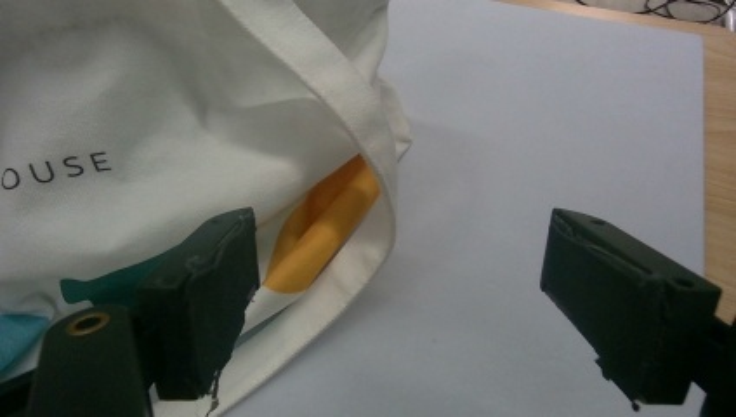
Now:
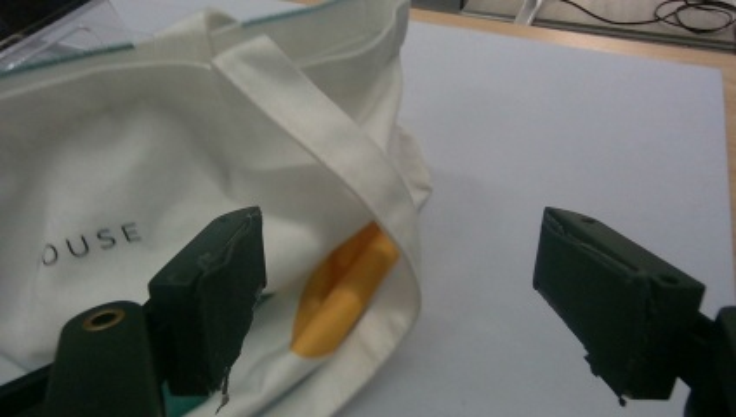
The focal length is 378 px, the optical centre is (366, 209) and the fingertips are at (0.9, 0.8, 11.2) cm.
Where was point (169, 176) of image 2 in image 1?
[142, 105]
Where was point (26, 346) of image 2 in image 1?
out of view
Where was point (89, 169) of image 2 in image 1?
[55, 90]
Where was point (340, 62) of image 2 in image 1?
out of view
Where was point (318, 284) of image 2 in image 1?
[295, 225]
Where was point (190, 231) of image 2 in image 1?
[164, 165]
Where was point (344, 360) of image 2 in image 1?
[317, 295]
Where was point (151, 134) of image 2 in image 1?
[123, 59]
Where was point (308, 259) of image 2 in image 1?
[287, 194]
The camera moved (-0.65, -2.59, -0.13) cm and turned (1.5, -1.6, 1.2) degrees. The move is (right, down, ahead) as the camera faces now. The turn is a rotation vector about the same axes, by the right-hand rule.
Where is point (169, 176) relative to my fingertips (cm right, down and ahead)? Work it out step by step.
In image 1: (142, 105)
Lens distortion: small
Corrected for the turn = (142, 105) rotated by (-1.5, 1.6, -1.2) degrees = (155, 122)
Disparity in y = 122 - 176 = -54 px
Pixels from centre = 122 - 209 = -87 px
Depth = (focal length * move down - pixels from centre * move ahead) / disparity = (378 * (-2.59) - (-87) * (-0.13)) / (-54) = (-979.02 - 11.31) / (-54) = -990.33 / (-54) = 18.3 cm
Right of the camera = (x - centre x) * depth / focal length = (169 - 366) * 18.3 / 378 = -9.5 cm
Down from the camera = (y - centre y) * depth / focal length = (176 - 209) * 18.3 / 378 = -1.6 cm
Offset = (right, down, depth) - fingertips = (-9.5, -1.6, 18.3) - (0.9, 0.8, 11.2) = (-10.4, -2.4, 7.1) cm
Between the fingers? no
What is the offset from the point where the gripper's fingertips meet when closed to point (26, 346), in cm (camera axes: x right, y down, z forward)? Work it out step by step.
In image 1: out of view, so can't triangulate
Estimated depth ≈ 16.9 cm
Right of the camera = (x - centre x) * depth / focal length = (26 - 366) * 16.9 / 378 = -15.2 cm
Down from the camera = (y - centre y) * depth / focal length = (346 - 209) * 16.9 / 378 = 6.1 cm
Offset = (right, down, depth) - fingertips = (-15.2, 6.1, 16.9) - (0.9, 0.8, 11.2) = (-16.1, 5.3, 5.7) cm
Between the fingers? no
